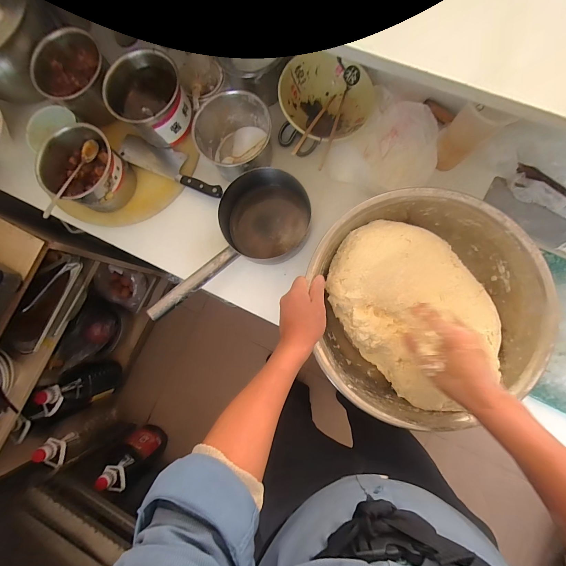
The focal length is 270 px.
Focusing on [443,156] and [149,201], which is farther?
[149,201]

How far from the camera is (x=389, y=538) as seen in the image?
0.793 ft

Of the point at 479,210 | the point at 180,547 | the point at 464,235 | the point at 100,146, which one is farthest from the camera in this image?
the point at 100,146

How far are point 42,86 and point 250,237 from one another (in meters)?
0.52

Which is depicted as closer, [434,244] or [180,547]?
[180,547]

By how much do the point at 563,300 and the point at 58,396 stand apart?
4.622 feet

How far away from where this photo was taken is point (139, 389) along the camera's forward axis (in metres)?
1.24

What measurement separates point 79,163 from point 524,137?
2.834 feet

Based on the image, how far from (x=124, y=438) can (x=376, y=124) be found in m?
1.40

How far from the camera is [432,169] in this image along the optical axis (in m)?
0.56

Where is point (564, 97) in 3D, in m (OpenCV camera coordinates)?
(0.363, -0.239, 0.352)

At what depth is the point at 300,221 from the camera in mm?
594

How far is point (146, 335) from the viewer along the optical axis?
125.4 cm

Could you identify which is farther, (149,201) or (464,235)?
(149,201)

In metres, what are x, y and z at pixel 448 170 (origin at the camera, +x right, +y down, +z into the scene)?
(0.336, -0.228, 0.556)

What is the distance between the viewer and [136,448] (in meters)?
1.06

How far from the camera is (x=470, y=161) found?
53.9cm

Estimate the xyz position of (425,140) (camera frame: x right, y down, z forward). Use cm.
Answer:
(28.6, -28.6, 54.8)

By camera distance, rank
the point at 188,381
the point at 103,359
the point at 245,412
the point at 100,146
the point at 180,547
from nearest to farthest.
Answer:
1. the point at 180,547
2. the point at 245,412
3. the point at 100,146
4. the point at 103,359
5. the point at 188,381

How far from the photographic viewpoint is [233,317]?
137.3 centimetres

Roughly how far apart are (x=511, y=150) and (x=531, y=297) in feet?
0.93

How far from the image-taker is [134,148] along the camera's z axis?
2.130ft

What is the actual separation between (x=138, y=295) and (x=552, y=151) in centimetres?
121.0
